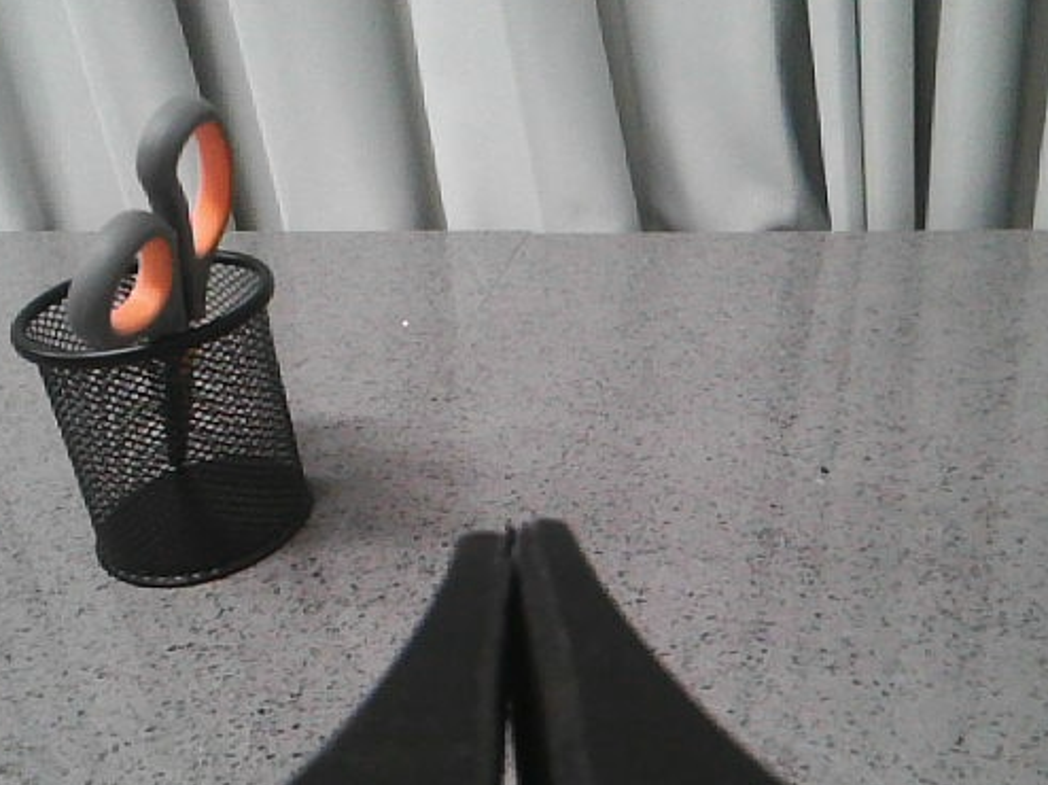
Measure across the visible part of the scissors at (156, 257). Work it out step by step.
Physical size ≈ 7.2 cm
Edge pixels: (114, 346), (221, 124)
Size in the image = √((221 − 114)² + (346 − 124)²) = 246 px
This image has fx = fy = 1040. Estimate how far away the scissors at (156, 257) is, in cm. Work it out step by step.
Depth = focal length × physical size ÷ size in the image = 1040 × 7.2 ÷ 246 = 30.4 cm
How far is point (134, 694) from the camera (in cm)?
32.8
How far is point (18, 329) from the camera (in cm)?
35.8
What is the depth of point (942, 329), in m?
0.492
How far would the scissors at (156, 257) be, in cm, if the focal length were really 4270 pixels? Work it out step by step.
Depth = focal length × physical size ÷ size in the image = 4270 × 7.2 ÷ 246 = 125.0 cm
